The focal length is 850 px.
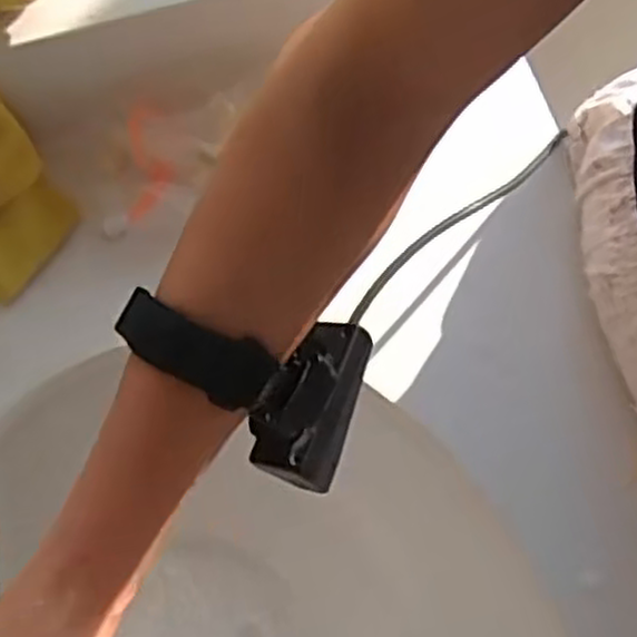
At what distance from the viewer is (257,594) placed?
1.767ft

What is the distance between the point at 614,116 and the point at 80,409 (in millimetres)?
337

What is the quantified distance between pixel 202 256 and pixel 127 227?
19.2cm

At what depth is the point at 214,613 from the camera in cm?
53.3

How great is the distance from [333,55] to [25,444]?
31.3cm

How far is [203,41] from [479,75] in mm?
217

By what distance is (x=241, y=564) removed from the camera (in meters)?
0.54

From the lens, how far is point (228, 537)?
0.55m

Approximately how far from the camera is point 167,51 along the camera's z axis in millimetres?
468

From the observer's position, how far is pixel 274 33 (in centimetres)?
47.4

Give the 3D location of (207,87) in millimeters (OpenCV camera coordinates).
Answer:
(-66, -138, 497)

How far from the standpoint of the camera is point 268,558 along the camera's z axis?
545 mm

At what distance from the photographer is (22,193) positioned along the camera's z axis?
0.48m

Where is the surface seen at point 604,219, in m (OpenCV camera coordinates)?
(0.146, -0.051, 0.439)

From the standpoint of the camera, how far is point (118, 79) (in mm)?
475

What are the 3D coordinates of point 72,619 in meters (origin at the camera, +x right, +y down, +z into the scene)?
(-0.090, 0.109, 0.317)

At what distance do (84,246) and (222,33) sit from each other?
14.8 centimetres
